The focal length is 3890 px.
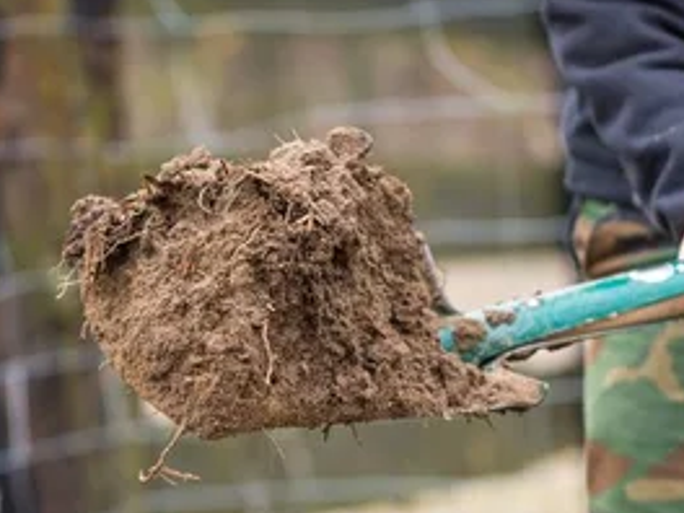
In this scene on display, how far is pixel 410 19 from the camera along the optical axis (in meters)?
8.42

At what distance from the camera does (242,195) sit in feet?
12.8

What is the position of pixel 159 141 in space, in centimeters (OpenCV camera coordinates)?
(-36, -23, 765)

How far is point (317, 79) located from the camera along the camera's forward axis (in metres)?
8.22

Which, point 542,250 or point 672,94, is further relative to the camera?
point 542,250

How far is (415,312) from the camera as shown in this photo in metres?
4.15

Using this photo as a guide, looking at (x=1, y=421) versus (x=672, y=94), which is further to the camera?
(x=1, y=421)

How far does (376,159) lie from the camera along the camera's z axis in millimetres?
8237

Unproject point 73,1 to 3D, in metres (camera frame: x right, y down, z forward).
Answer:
(-0.44, -0.42, 6.41)

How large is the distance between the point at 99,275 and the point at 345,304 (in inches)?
10.6

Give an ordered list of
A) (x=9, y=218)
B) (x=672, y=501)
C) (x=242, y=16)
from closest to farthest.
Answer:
1. (x=672, y=501)
2. (x=9, y=218)
3. (x=242, y=16)

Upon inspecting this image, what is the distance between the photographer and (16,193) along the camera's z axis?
6.35 m

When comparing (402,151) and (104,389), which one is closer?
(104,389)

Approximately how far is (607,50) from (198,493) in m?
3.25

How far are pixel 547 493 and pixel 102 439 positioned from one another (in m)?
2.70

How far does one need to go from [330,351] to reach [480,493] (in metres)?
4.91

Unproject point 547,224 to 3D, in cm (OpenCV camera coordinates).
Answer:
(46, -7, 873)

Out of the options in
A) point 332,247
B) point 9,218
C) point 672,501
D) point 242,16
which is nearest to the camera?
point 332,247

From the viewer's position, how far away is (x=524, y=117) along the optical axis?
8.73m

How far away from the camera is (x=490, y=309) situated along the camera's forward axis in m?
4.27

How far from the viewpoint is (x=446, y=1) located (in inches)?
335

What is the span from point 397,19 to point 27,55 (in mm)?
2170

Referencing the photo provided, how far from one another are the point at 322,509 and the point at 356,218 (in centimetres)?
429
